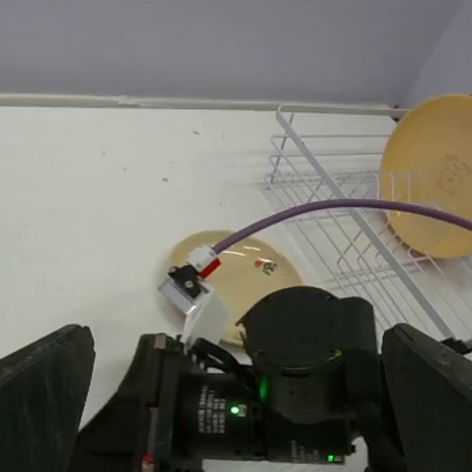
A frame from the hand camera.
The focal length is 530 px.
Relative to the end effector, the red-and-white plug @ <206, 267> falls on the left.
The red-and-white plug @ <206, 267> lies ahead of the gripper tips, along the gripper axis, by 0.169 m.
